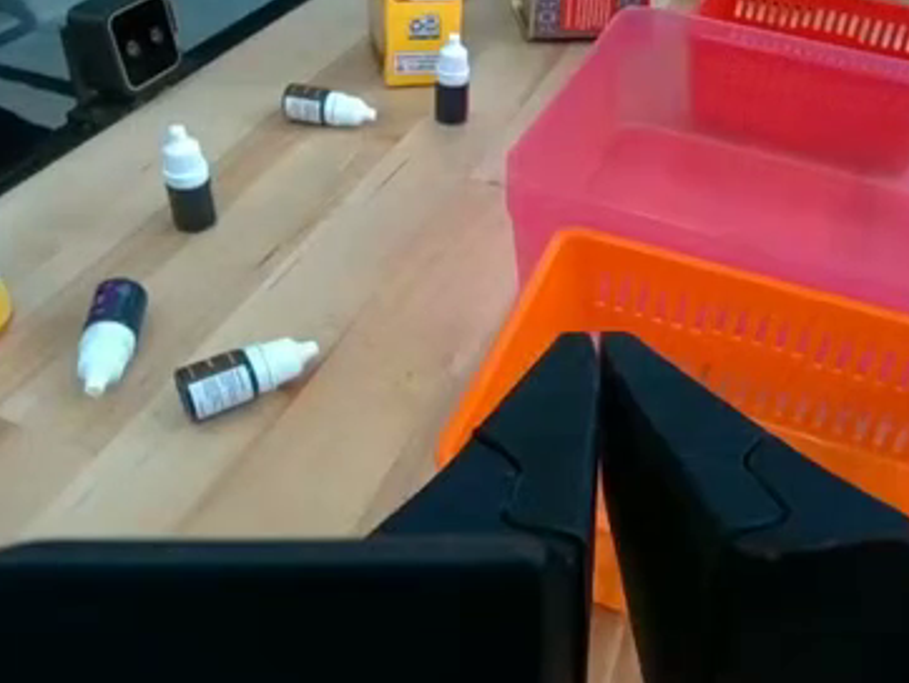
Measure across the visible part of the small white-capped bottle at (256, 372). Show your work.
Real span ≈ 4.7 cm
Edge pixels: (182, 397), (318, 352)
Span in the image = √((318 − 182)² + (397 − 352)²) = 143 px
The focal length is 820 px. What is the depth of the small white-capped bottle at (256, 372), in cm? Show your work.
Distance = focal length × real span / span in the image = 820 × 4.7 / 143 = 27.0 cm
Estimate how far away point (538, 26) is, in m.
0.530
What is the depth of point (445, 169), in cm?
41.6
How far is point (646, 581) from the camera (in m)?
0.079
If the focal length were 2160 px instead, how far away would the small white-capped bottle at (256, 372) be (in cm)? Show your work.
Distance = focal length × real span / span in the image = 2160 × 4.7 / 143 = 71.0 cm
